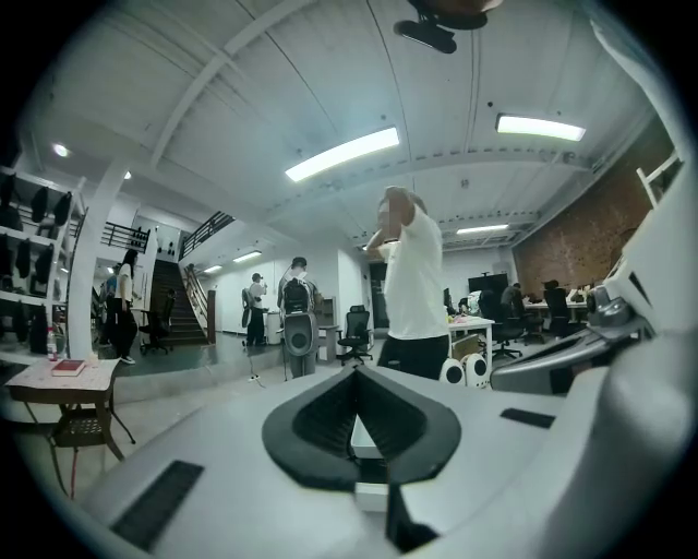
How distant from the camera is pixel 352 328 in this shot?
3.357m

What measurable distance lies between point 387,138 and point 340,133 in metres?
0.606

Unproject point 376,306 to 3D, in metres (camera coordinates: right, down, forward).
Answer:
(0.798, 0.770, 5.207)

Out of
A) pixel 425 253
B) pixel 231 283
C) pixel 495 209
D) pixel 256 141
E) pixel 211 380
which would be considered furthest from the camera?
pixel 231 283

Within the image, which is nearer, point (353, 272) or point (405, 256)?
point (405, 256)

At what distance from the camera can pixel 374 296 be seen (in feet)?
17.239

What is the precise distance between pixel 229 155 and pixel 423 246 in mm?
2403

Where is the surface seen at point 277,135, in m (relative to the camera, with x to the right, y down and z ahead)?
(-0.809, -1.596, 1.353)

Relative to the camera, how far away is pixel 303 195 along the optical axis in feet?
8.005

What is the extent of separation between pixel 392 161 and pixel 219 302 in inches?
239.11

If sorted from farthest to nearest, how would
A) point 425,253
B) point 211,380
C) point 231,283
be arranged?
point 231,283, point 211,380, point 425,253

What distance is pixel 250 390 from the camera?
1.699 metres

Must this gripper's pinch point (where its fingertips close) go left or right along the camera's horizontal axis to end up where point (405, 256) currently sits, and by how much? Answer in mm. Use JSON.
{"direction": "right", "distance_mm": 255}

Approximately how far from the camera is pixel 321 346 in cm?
302.7

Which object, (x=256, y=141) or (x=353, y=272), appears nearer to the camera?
(x=256, y=141)

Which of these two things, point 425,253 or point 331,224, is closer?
point 425,253

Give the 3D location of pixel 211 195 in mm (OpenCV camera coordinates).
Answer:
(-2085, -1280, 1832)

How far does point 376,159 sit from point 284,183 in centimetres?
137.2

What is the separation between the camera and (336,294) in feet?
11.120

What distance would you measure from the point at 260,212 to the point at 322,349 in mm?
2854

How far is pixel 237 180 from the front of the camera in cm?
187.7

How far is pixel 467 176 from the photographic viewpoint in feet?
6.572

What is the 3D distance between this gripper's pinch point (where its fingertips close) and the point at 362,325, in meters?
3.323

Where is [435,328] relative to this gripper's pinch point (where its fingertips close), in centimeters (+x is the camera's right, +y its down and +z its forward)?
(38.6, 16.2, 60.3)

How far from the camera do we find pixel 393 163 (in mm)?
1883

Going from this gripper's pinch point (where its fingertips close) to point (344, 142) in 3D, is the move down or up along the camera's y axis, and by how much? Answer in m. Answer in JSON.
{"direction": "up", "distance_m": 1.337}

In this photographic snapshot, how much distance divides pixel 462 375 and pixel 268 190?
11.830 ft
